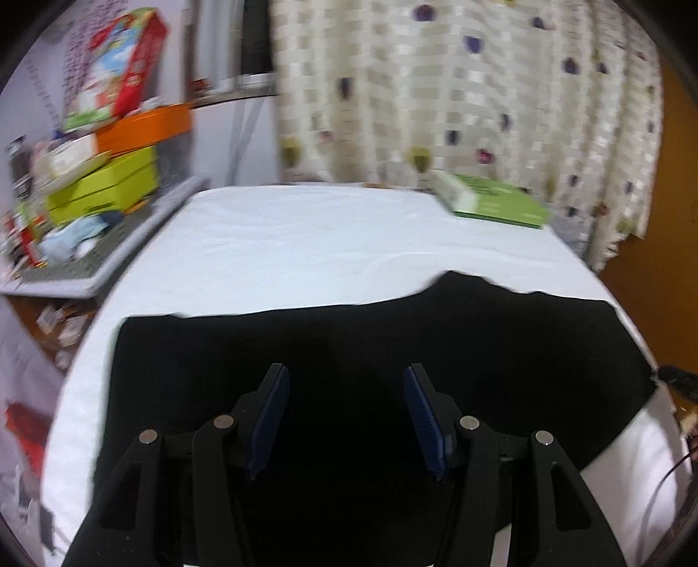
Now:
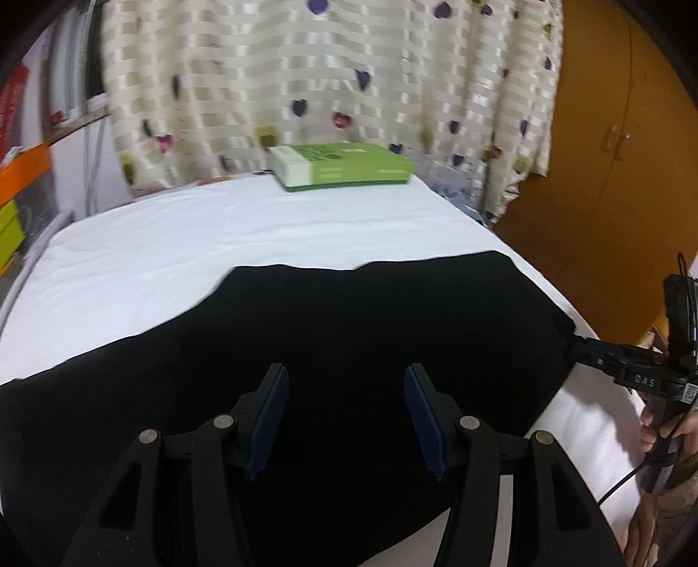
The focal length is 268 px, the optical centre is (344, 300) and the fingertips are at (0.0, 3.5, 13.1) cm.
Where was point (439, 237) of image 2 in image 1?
[571, 281]
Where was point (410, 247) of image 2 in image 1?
[555, 285]
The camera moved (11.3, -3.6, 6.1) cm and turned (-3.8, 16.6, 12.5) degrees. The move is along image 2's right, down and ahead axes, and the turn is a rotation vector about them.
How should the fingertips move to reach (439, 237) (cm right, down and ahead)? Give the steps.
Match in image 1: (571, 281)
Lens distortion: too large to triangulate
Depth: about 33.3 cm
Right of the camera: about 12.7 cm
Down from the camera: about -8.3 cm
From the fingertips = (right, down, depth) - fingertips = (12.7, -8.3, 33.3) - (0.0, 3.5, 13.1) = (12.7, -11.8, 20.2) cm
If I closed now, would that point be between the fingertips? no
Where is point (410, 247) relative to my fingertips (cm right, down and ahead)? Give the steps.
Match in image 1: (555, 285)
Lens distortion: too large to triangulate
Depth: about 30.5 cm
Right of the camera: about 7.8 cm
Down from the camera: about -6.2 cm
From the fingertips = (right, down, depth) - fingertips = (7.8, -6.2, 30.5) - (0.0, 3.5, 13.1) = (7.8, -9.7, 17.4) cm
If I closed now, would that point be between the fingertips? no
